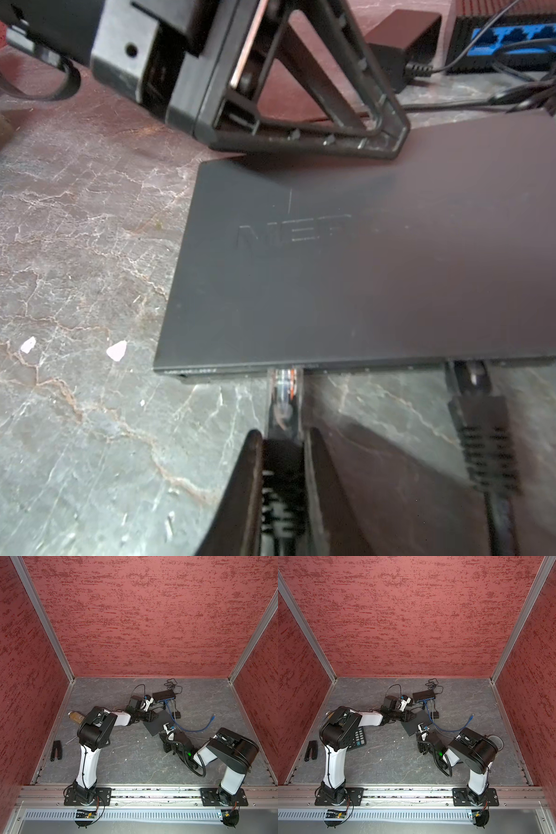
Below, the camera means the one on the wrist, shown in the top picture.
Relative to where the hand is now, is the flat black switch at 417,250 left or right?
right
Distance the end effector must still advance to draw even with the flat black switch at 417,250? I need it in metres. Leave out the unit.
0.041
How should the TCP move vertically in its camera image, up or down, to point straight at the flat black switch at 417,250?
up
